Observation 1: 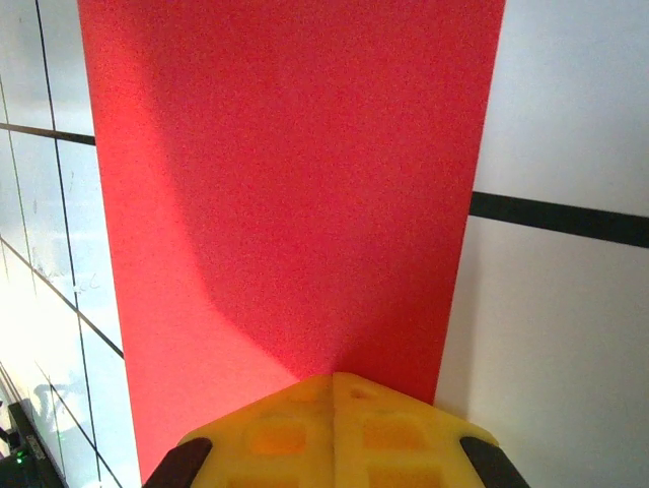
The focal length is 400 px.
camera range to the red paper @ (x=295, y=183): 90 millimeters
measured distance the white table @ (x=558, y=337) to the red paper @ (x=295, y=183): 59 millimeters
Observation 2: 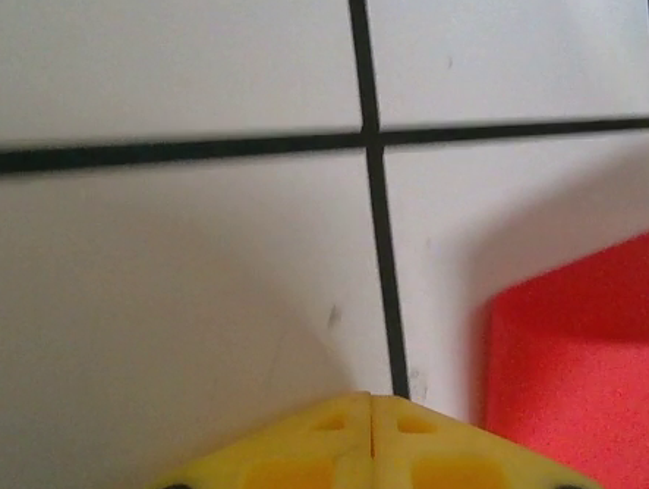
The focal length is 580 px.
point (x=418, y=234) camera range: 104 millimeters
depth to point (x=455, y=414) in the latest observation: 110 millimeters
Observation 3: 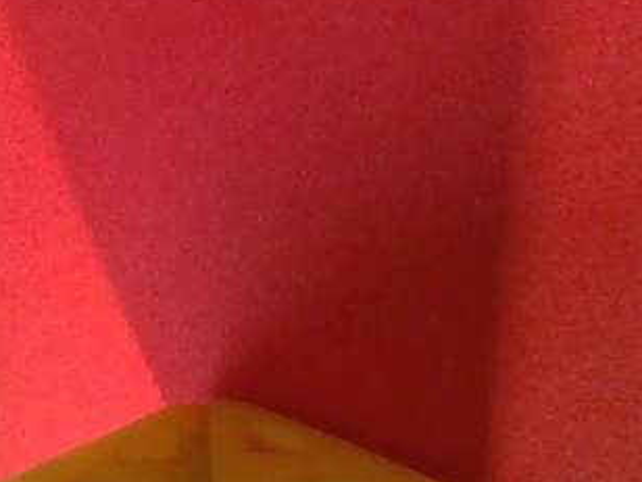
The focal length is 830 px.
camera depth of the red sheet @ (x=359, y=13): 72 millimeters
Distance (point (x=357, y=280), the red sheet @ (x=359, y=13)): 25 millimeters
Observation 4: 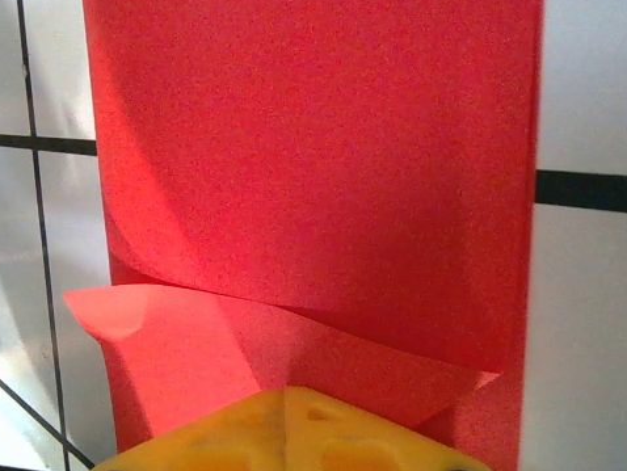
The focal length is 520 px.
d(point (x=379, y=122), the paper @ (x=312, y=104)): 12 millimeters
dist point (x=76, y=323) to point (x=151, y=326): 43 millimeters
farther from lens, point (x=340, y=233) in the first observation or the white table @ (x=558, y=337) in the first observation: point (x=340, y=233) in the first observation
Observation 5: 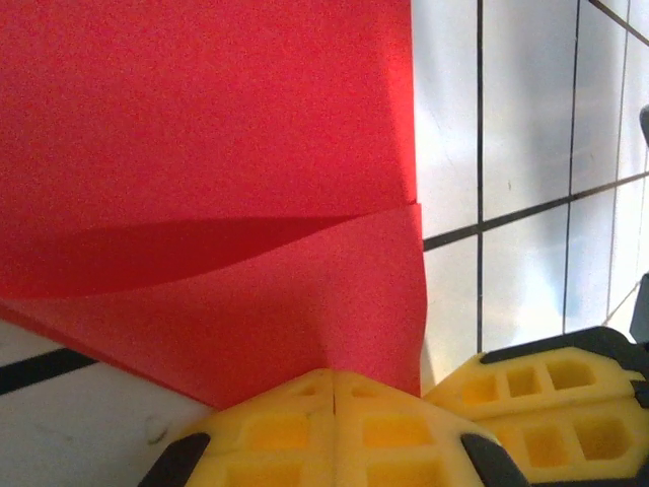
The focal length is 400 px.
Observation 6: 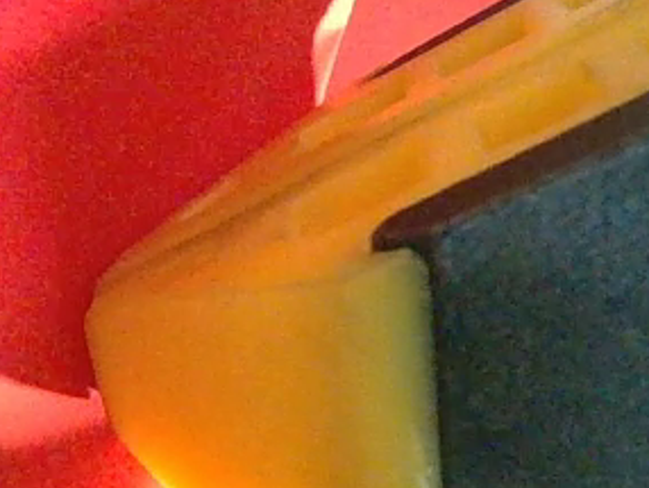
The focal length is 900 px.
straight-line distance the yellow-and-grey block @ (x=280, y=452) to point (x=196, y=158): 38 millimeters
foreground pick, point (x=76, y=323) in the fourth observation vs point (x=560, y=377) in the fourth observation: point (x=560, y=377) in the fourth observation
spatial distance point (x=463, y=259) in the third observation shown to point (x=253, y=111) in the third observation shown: 24 millimeters
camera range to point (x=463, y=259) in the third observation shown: 74 millimeters
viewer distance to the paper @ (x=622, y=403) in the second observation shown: 132 millimeters
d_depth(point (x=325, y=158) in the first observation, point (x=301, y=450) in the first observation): 21 millimeters
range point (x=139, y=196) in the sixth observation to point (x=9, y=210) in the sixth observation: 13 millimeters
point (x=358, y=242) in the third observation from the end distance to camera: 80 millimeters
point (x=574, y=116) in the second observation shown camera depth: 129 millimeters
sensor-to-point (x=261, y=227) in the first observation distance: 101 millimeters
